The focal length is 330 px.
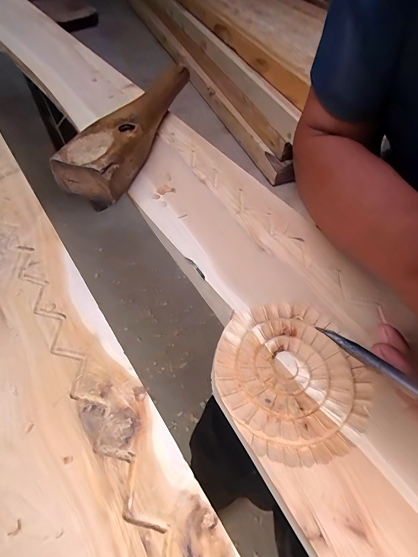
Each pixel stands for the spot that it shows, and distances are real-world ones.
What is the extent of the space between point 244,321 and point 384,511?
0.505 ft

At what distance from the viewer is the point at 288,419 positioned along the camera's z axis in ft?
0.778

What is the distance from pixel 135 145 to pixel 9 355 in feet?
0.773

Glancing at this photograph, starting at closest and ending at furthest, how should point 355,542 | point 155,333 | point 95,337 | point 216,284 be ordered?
point 355,542
point 95,337
point 216,284
point 155,333

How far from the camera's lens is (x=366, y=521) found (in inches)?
7.98

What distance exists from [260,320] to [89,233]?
95.4 centimetres

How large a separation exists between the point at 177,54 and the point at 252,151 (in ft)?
5.083

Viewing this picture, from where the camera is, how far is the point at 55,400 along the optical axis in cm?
23.6

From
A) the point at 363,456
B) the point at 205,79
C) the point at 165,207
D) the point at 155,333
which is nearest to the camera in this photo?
the point at 363,456

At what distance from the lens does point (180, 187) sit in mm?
368

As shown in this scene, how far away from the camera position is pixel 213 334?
92.8 centimetres

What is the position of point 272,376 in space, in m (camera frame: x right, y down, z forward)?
(0.049, 0.075, 0.252)

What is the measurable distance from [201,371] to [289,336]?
0.634m

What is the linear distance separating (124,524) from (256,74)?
4.926 ft

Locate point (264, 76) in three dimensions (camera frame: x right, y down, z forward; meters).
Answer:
(0.218, -0.787, 1.286)

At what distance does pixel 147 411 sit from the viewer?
9.16 inches

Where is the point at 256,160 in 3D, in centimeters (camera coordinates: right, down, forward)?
(19.6, -49.1, 136.7)

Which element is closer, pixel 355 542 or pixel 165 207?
pixel 355 542

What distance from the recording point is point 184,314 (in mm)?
958

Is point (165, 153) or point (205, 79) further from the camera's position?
point (205, 79)

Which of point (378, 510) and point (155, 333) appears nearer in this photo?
point (378, 510)

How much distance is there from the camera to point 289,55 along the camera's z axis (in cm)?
127.9

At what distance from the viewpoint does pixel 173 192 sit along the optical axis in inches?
14.28
